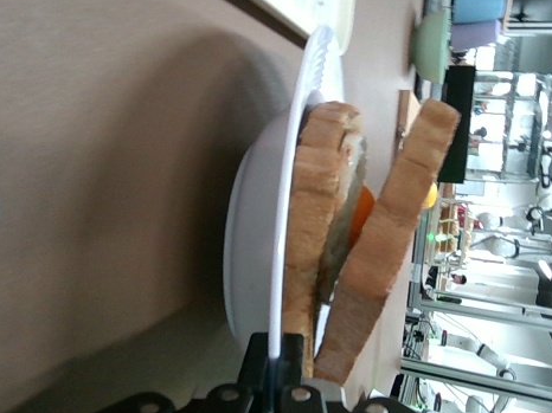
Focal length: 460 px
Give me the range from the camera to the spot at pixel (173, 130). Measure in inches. 7.1
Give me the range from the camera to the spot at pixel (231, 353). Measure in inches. 9.6
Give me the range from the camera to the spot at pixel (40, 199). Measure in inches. 5.1
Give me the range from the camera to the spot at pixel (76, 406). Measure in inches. 5.9
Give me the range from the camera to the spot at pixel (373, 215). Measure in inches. 6.7
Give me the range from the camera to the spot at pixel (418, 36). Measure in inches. 31.7
